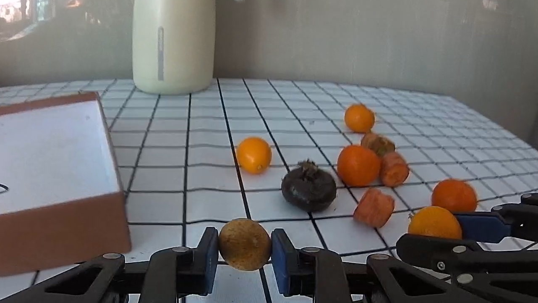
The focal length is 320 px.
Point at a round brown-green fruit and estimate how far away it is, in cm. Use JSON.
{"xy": [244, 242], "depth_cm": 13.5}
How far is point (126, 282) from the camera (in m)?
0.088
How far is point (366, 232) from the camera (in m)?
0.223
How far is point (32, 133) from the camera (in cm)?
29.9
